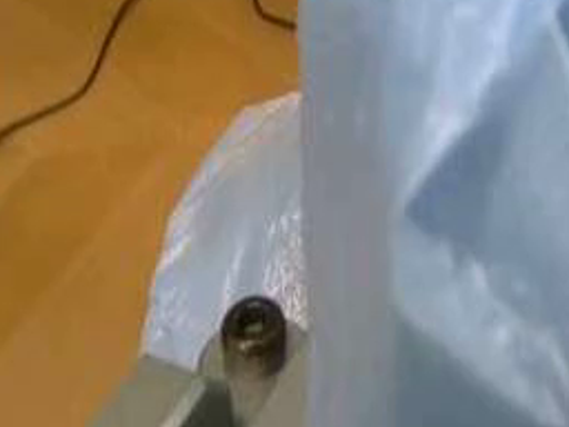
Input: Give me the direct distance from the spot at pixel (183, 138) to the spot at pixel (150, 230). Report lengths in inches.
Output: about 4.4 in
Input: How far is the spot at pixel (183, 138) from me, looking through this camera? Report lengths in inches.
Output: about 40.6 in
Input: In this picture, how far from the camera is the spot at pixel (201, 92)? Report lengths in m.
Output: about 1.065 m
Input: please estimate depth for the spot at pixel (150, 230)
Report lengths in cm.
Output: about 97.7 cm
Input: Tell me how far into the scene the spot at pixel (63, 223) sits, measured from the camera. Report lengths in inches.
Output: about 39.1 in
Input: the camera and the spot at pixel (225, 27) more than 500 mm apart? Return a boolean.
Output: true
